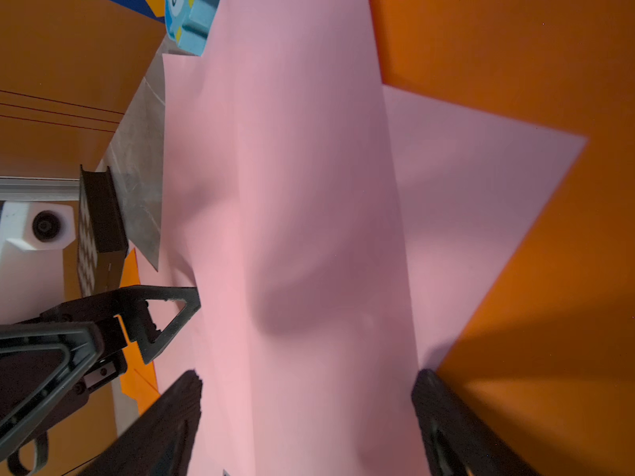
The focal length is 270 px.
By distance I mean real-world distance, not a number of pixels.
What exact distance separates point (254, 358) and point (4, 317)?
16.5 centimetres

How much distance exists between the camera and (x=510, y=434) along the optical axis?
3.43 inches

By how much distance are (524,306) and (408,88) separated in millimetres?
76

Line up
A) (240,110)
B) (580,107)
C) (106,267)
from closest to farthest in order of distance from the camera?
(580,107) < (240,110) < (106,267)

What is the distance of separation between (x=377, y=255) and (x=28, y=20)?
356 millimetres

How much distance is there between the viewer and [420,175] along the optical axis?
97mm

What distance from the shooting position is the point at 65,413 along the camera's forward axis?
167mm

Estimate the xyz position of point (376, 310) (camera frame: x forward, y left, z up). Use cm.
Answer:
(11.5, -2.4, -2.9)

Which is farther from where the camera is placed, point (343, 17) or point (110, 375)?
point (110, 375)

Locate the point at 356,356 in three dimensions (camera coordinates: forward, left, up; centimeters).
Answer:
(12.4, -1.7, -5.0)

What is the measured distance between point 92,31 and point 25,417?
0.300 m

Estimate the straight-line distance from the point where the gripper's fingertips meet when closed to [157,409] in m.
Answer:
0.048

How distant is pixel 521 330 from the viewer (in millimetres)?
83

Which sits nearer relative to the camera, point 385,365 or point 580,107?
point 580,107

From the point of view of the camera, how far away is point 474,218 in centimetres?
8.8

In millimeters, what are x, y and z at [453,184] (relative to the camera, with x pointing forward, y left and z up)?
(90, -45, 17)

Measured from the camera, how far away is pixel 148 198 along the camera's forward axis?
31.0 cm

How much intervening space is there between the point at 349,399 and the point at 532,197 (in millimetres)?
107

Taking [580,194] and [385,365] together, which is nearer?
[580,194]

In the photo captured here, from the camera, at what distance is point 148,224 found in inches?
12.65

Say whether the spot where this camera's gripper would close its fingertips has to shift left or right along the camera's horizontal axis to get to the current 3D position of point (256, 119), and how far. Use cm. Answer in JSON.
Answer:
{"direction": "left", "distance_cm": 3.1}

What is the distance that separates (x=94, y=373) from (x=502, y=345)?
25.9 centimetres

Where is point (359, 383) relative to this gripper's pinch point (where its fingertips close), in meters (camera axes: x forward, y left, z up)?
(0.028, -0.022, -0.013)

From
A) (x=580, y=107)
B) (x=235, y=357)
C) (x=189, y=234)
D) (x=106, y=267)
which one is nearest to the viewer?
(x=580, y=107)

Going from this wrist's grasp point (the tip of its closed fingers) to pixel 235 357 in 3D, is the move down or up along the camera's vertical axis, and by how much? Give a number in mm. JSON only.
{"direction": "down", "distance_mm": 32}

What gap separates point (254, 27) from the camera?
143 mm

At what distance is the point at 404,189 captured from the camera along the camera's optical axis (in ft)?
0.331
